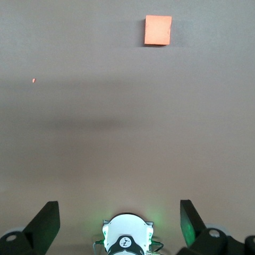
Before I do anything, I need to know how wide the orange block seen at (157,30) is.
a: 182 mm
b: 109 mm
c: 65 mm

c

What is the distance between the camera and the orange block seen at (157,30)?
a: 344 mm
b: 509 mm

b

